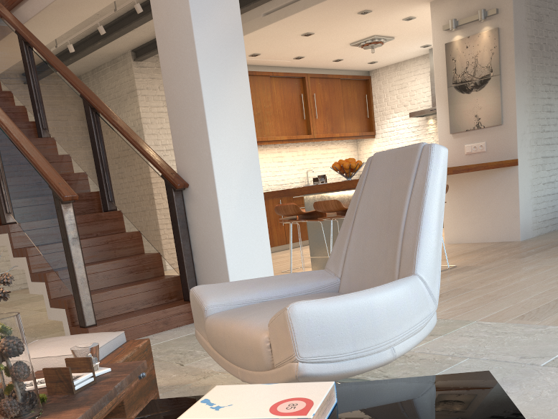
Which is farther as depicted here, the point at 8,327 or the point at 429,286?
the point at 429,286

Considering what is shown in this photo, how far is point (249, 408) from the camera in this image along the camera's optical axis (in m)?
1.39

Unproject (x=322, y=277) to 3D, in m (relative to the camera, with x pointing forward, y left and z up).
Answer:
(2.87, -0.20, -0.30)

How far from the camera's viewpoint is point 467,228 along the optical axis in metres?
7.85

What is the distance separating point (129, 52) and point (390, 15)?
351cm

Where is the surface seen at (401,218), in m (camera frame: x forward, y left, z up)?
(2.55, -0.48, -0.04)

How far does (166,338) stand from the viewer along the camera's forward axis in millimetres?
4288

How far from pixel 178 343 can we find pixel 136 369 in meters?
2.15

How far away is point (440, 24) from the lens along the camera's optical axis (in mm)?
7952

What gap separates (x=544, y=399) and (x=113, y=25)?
22.7ft

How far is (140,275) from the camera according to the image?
199 inches

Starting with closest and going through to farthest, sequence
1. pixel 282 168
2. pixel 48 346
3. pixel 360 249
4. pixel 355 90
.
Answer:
pixel 48 346 → pixel 360 249 → pixel 282 168 → pixel 355 90

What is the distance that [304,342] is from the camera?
195 cm

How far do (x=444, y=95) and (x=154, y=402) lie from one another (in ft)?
22.7

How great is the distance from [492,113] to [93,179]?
451cm

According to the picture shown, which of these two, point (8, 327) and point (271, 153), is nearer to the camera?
point (8, 327)

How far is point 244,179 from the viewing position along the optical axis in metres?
4.78

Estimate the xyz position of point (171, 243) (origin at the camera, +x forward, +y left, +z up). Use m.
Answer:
(4.99, 0.85, -0.27)

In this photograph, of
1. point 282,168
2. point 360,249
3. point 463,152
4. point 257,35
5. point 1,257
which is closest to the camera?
point 360,249

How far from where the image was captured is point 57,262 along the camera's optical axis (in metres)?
4.46

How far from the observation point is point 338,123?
11.5 m

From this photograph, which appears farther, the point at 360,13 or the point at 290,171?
the point at 290,171

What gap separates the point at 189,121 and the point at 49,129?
2146 millimetres
